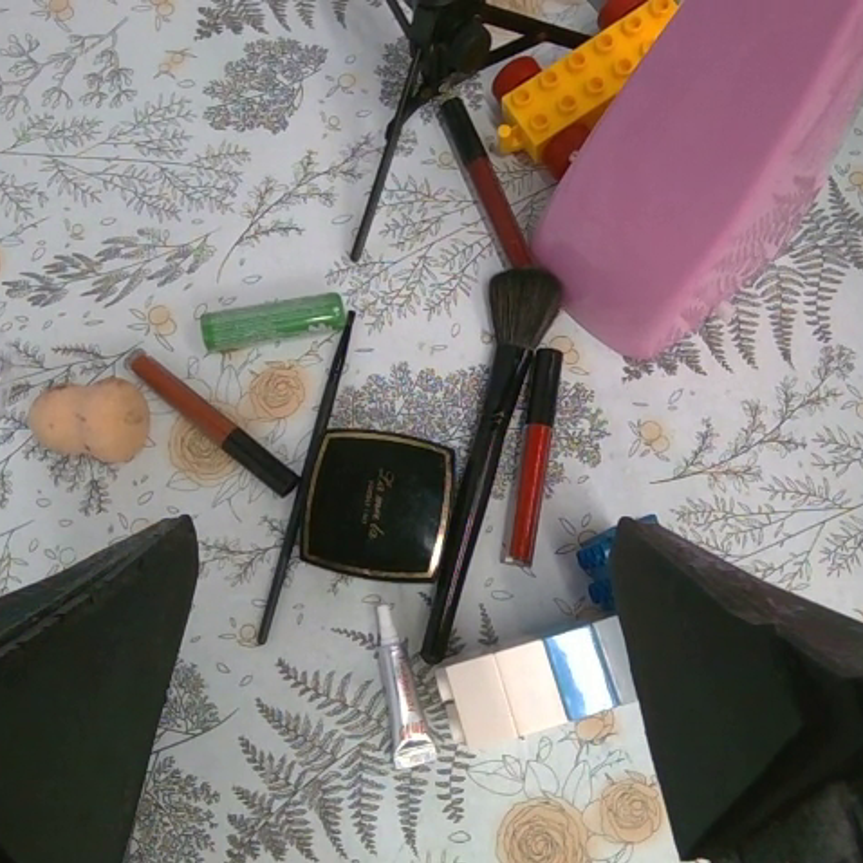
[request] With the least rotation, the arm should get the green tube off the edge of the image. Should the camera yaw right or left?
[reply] right
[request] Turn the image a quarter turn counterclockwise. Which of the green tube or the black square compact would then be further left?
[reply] the green tube
